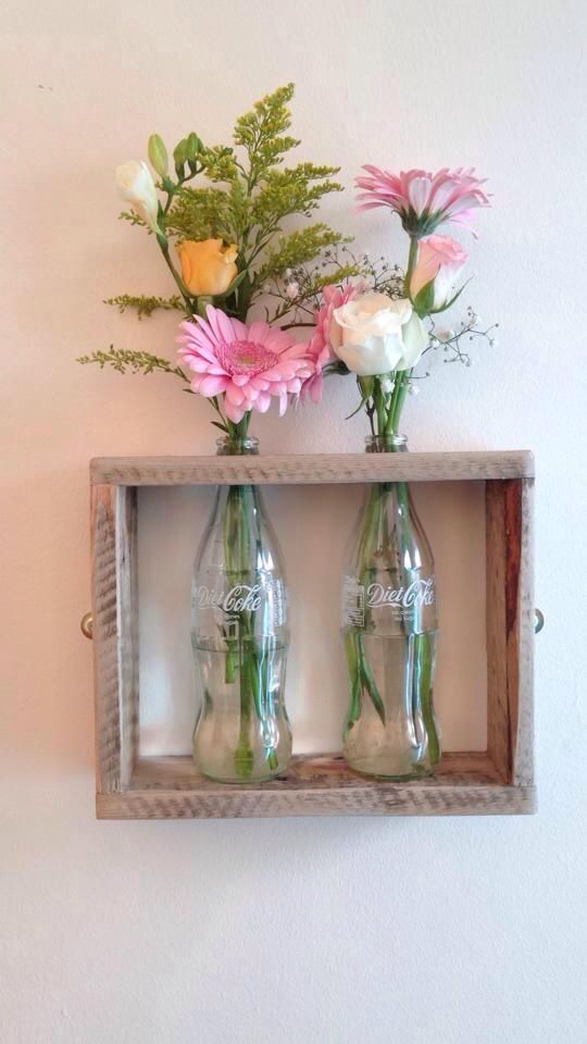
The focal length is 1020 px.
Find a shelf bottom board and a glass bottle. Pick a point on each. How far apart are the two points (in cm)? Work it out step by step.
Shelf bottom board: at (314, 791), depth ≈ 56.7 cm
Glass bottle: at (240, 637), depth ≈ 58.1 cm
Offset in the image plane ≈ 9.4 cm
Depth offset = 58.1 - 56.7 = 1.4 cm
Total distance = √(offset in the image plane² + depth offset²) = √(9.4² + 1.4²) = 9.5 cm
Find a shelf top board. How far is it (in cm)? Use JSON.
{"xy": [309, 469], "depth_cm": 54.8}
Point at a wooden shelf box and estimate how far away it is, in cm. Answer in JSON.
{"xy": [319, 771], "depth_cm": 60.3}
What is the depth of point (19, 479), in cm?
62.8
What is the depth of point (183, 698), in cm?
63.1
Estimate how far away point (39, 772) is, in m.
0.632
